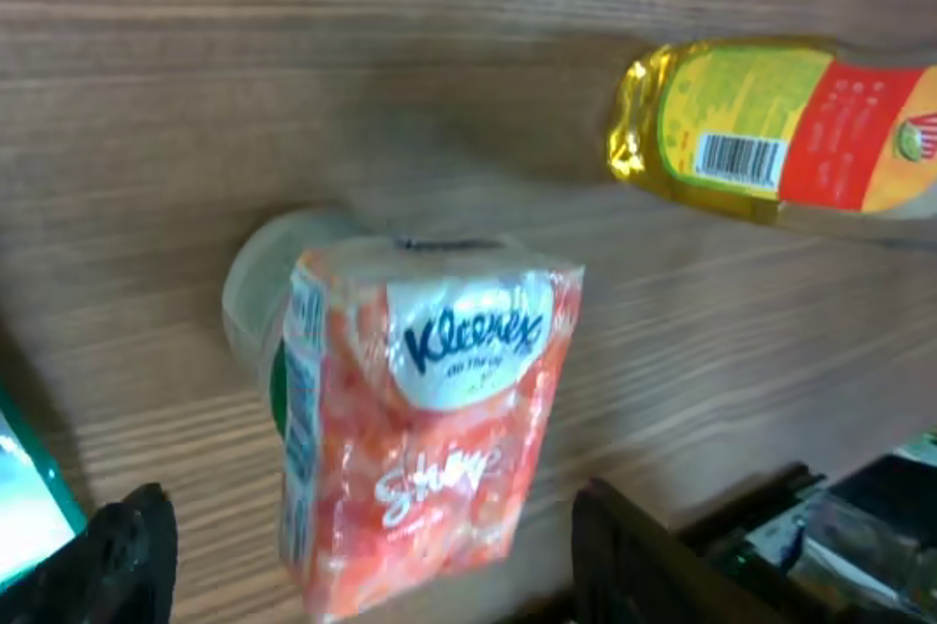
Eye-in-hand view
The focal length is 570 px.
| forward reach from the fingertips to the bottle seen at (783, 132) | 119mm |
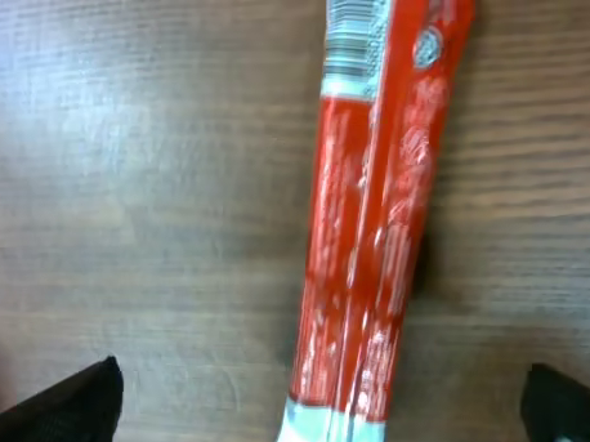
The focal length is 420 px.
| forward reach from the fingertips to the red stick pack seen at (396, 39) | 26mm |
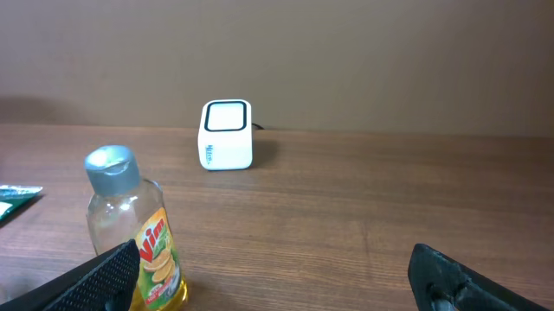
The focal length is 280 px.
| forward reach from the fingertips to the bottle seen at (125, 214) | 89mm |
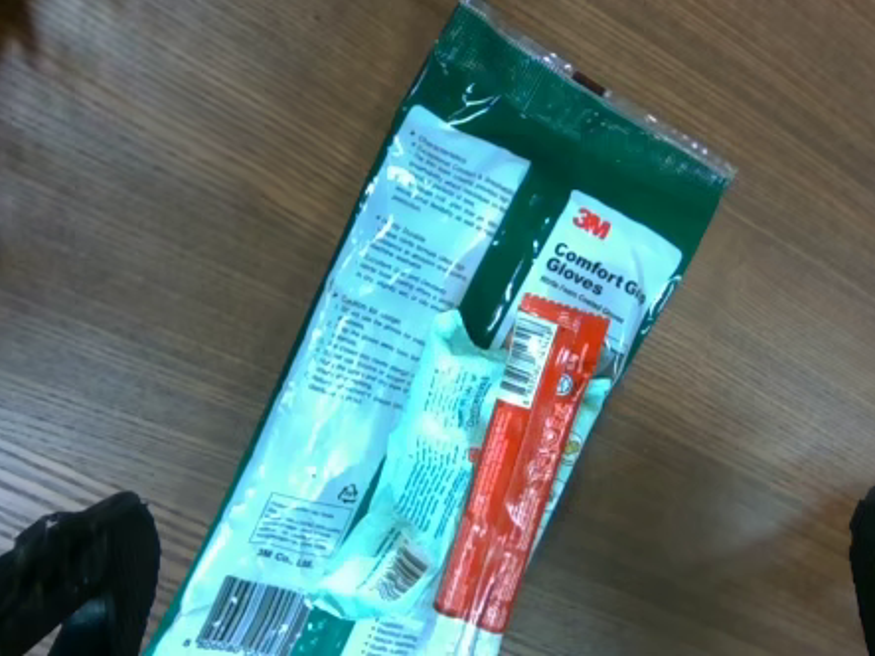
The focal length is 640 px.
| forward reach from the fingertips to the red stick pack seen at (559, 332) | 128mm |
